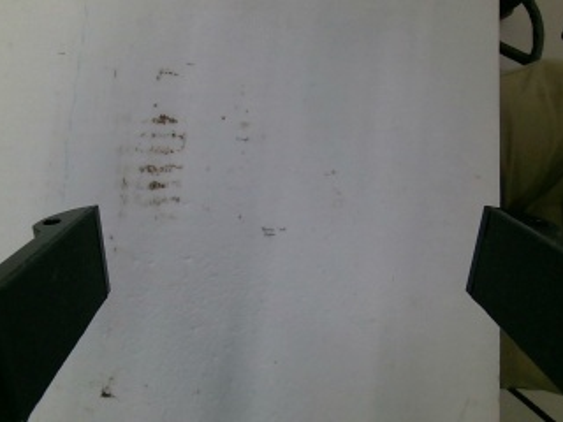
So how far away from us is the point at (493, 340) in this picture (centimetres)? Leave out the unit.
27.0
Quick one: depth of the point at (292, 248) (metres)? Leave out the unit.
0.257
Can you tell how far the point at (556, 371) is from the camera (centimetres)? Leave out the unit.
8.0
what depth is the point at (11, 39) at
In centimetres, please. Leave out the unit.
24.6
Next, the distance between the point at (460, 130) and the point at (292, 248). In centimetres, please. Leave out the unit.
14.9
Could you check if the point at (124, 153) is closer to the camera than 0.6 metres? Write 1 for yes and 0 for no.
1
